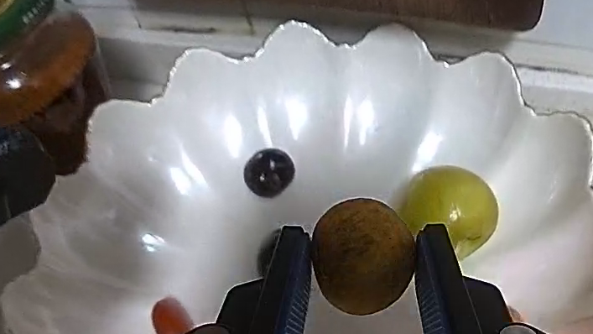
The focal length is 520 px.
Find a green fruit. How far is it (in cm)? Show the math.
Position in the image: (440, 195)
Endpoints: (408, 183), (494, 231)
Span in pixels = √((494 - 408)² + (231 - 183)²) = 98 px
Actual span ≈ 4.7 cm
Depth = focal length · actual span / span in pixels = 520 · 4.7 / 98 = 24.9 cm
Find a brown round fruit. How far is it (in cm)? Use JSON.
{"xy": [361, 241], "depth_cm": 11.4}
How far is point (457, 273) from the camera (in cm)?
9.9
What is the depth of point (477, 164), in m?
0.278
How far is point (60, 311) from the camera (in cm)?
20.2
